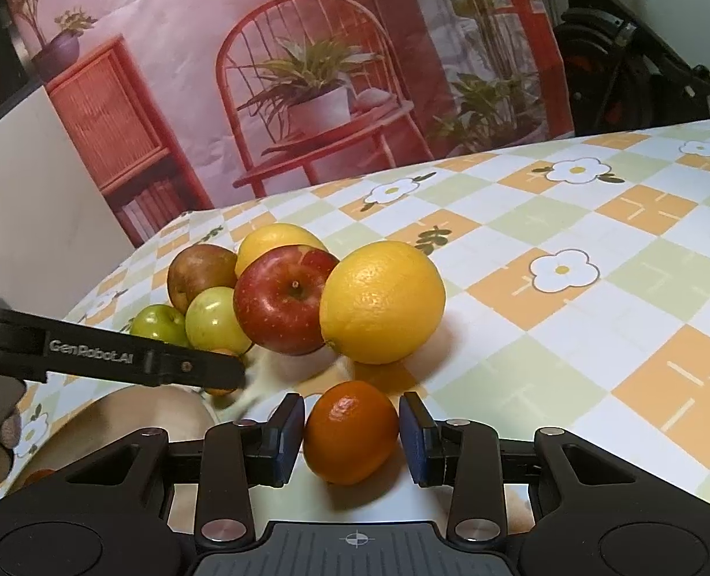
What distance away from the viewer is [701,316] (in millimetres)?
151

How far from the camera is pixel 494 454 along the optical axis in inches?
3.18

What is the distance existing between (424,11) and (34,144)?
44.59 inches

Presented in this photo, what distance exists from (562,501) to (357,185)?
1.455 feet

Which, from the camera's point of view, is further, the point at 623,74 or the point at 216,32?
the point at 623,74

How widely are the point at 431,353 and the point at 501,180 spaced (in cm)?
20.6

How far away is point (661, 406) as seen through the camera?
130 millimetres

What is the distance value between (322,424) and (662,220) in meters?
0.236

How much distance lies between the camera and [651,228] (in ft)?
0.709

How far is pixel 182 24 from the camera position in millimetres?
737

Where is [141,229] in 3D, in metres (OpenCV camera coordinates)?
(-0.481, -0.134, 0.887)

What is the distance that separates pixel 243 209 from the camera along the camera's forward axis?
57.8 cm

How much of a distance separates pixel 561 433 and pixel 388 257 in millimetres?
126

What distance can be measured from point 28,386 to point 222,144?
2.161 ft

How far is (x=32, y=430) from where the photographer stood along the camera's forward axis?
0.993ft

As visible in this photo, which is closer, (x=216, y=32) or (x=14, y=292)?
(x=216, y=32)

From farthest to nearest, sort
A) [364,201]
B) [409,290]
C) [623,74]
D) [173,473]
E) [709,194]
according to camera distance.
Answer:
1. [623,74]
2. [364,201]
3. [709,194]
4. [409,290]
5. [173,473]

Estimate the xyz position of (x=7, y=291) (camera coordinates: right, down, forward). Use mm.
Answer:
(-1128, -1, 1069)

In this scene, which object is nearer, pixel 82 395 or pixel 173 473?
pixel 173 473

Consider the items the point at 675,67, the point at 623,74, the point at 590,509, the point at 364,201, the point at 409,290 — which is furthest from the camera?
the point at 623,74

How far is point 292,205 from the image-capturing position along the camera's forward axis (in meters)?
0.504

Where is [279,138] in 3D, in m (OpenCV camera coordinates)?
(-0.168, -0.334, 0.916)

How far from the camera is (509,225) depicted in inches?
11.10
